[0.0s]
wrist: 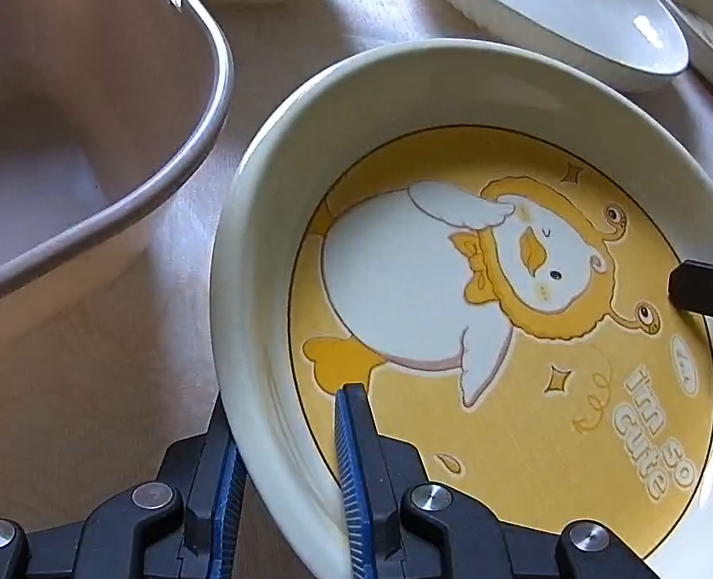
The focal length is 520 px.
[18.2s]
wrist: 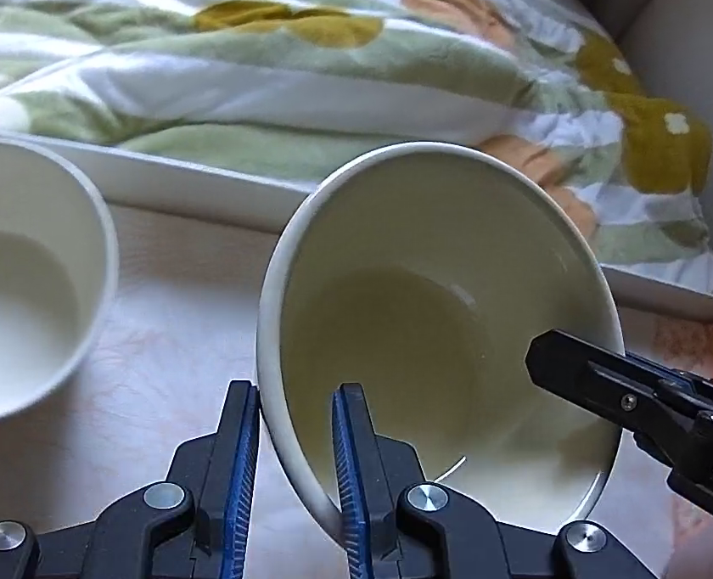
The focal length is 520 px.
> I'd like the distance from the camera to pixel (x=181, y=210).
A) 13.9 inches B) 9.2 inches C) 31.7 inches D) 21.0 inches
B)
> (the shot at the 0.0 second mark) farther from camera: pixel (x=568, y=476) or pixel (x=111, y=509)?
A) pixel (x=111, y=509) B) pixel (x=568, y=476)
B)
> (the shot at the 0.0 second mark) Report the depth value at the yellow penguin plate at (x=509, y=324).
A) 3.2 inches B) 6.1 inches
B)
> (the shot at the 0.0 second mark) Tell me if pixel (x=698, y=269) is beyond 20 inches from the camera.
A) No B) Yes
A)
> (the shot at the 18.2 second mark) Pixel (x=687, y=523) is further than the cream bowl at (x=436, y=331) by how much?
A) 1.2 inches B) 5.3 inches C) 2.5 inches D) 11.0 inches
B)
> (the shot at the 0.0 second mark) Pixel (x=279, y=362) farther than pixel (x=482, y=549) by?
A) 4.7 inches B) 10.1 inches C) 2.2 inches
C)
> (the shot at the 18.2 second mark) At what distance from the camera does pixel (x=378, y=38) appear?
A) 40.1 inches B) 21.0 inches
B)
